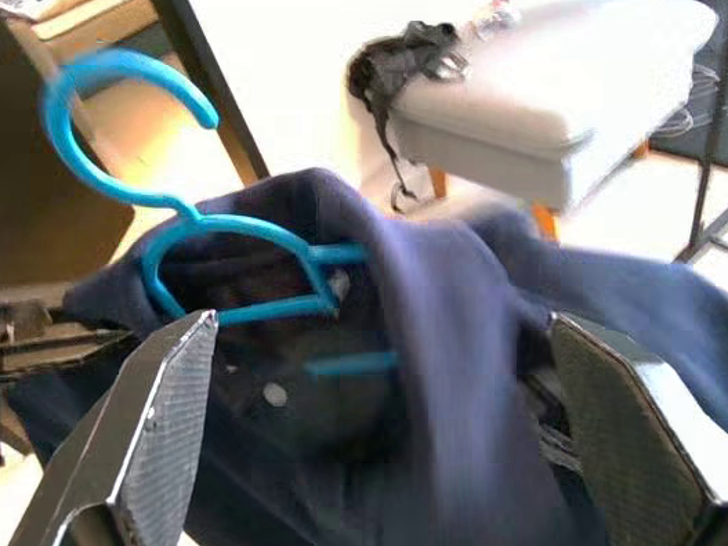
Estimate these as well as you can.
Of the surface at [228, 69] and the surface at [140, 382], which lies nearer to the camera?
The surface at [140, 382]

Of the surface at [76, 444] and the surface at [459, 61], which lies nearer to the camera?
The surface at [76, 444]

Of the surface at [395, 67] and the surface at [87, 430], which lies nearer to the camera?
The surface at [87, 430]

